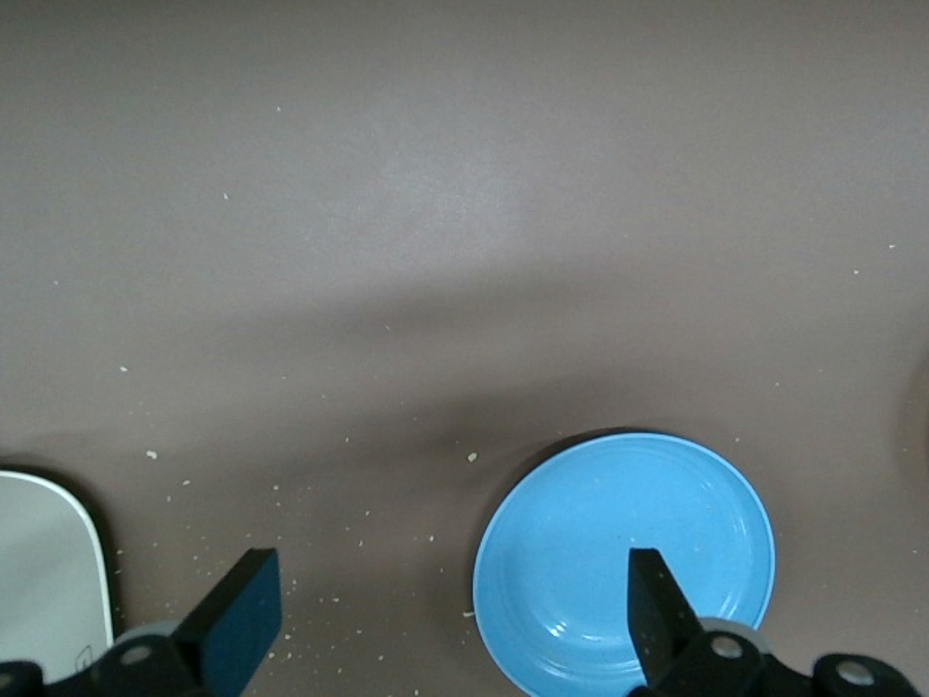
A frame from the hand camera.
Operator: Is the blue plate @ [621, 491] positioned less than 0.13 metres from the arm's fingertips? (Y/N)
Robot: N
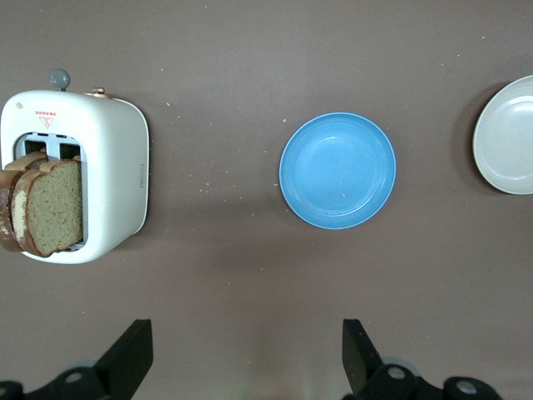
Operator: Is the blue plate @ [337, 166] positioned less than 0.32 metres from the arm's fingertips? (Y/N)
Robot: N
